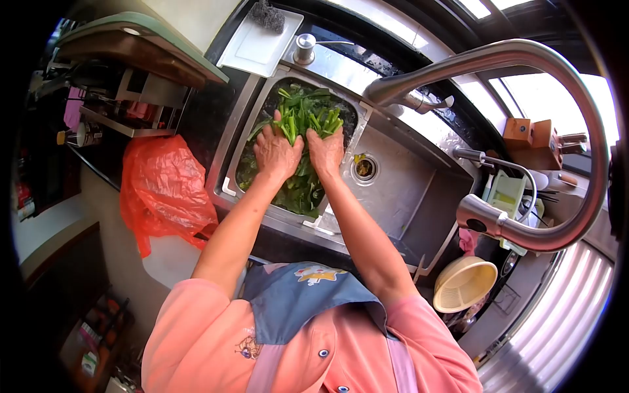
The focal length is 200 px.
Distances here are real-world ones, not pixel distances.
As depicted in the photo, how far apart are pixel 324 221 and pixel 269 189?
0.250 m

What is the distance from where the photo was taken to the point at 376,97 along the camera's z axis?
1.341 ft

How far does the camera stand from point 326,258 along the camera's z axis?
0.512 metres

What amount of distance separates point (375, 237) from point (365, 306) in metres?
0.123

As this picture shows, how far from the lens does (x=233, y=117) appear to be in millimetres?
399

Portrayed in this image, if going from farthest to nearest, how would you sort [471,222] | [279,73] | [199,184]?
[279,73] > [199,184] > [471,222]

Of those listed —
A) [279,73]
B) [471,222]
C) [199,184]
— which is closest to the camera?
[471,222]

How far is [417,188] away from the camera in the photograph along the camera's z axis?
749 mm

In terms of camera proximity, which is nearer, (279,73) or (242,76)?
(242,76)

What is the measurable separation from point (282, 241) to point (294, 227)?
0.157ft

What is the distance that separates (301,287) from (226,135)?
35.5 cm

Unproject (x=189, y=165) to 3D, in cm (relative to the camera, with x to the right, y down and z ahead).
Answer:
(-26.4, -5.4, 34.9)

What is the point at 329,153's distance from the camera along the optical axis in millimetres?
408

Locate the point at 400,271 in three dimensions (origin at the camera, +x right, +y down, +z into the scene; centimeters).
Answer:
(14.0, 13.5, 30.2)

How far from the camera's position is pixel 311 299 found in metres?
0.289

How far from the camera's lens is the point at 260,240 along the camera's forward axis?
1.606ft

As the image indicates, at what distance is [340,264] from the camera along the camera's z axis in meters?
0.520

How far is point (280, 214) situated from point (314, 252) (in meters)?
0.132

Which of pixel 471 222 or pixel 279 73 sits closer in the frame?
pixel 471 222

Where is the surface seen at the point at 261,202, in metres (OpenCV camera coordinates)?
(-0.108, 0.020, 0.373)

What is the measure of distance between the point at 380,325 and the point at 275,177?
1.043 ft

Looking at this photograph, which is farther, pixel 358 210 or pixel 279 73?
pixel 279 73

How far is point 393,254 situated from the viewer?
1.076ft
